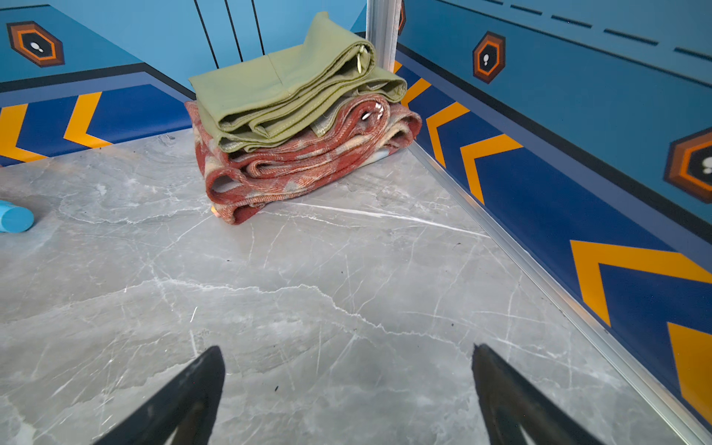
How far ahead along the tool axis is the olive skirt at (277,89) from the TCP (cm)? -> Roughly 21.5 cm
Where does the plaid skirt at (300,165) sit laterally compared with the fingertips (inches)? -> Left by 1.8 in
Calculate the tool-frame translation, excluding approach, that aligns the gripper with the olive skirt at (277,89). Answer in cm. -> Left by 6.7 cm and up by 8.1 cm
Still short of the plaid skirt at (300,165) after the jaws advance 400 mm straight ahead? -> No
